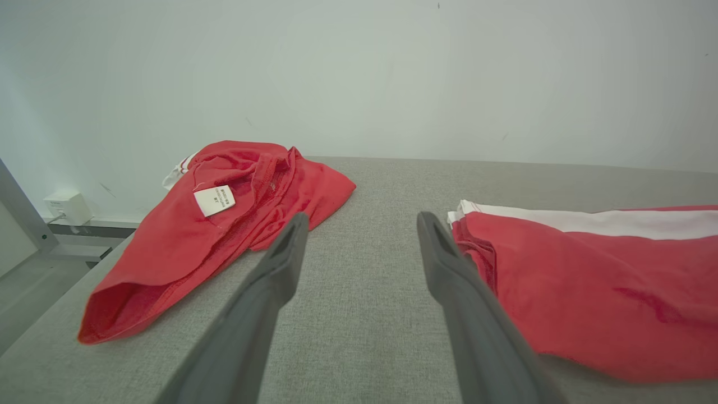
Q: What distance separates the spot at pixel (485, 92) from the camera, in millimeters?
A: I'd estimate 570 mm.
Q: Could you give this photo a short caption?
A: Gripper facing two crumpled garments
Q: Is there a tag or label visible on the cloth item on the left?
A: Yes, a white label is visible on it.
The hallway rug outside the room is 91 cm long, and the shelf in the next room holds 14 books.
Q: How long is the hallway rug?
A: 91 cm
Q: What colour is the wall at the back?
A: The wall is white.
